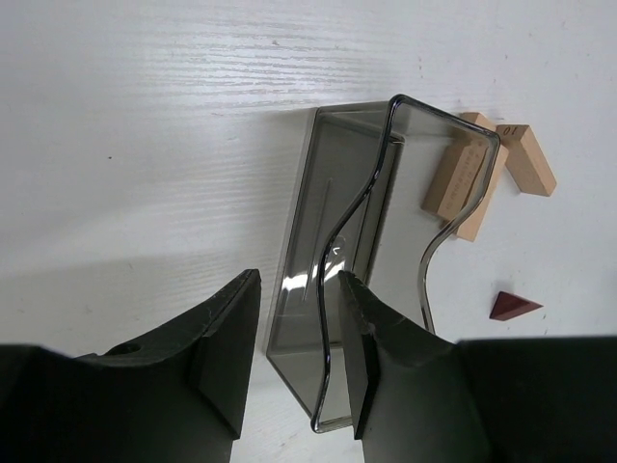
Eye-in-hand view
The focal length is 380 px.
Pixel <370, 254> is at a depth of 25.6 cm.
Between pixel <541, 39> and pixel <12, 119>, the more distant from the lens is pixel <541, 39>.
As the crow flies, pixel <370, 254> to pixel <12, 119> is 19.9 cm.
Comparing pixel <23, 231> with pixel <528, 218>, the nearer to the camera is pixel <23, 231>.
The photo places pixel <9, 247> at a depth of 15.0 cm.
Pixel <80, 22> lies at roughly 14.3 cm from the camera.
Pixel <541, 39> lies at a distance from pixel <23, 231> of about 36.0 cm.
